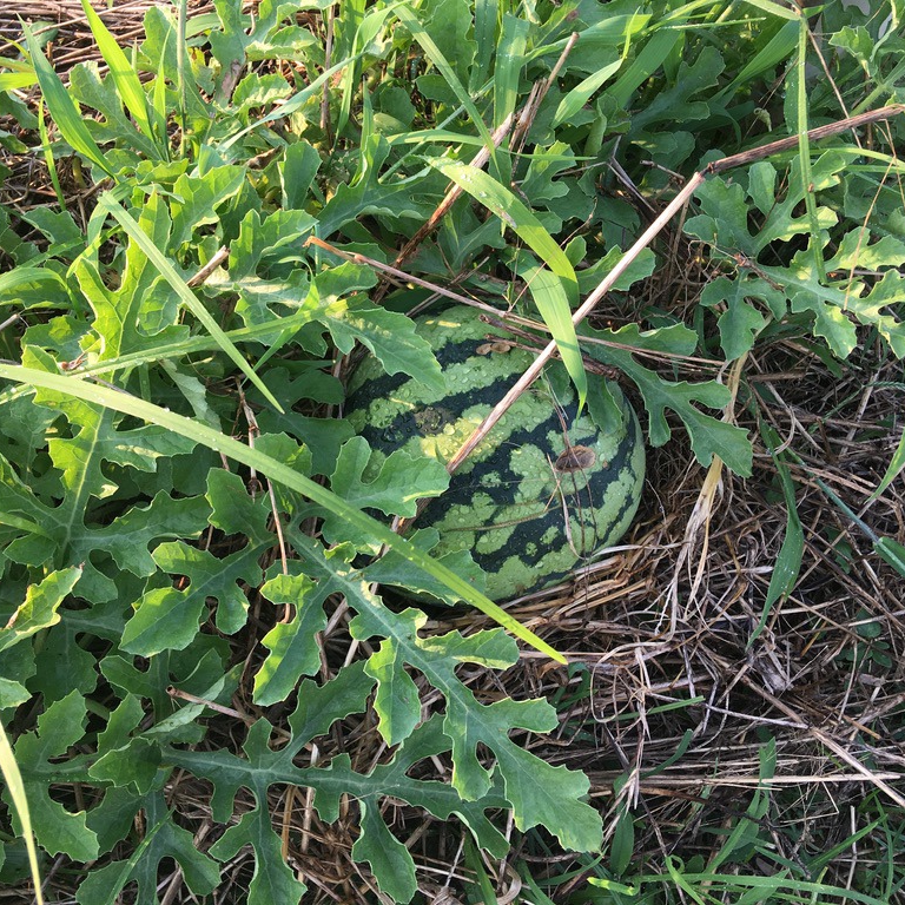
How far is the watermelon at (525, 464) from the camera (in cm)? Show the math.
Edges: (418, 319), (591, 557)
Physical size ≈ 18.2 cm
Size in the image = √((591 - 418)² + (557 - 319)²) = 294 px
Focal length ≈ 1060 px
Depth = focal length × physical size / size in the image = 1060 × 18.2 / 294 = 65.6 cm
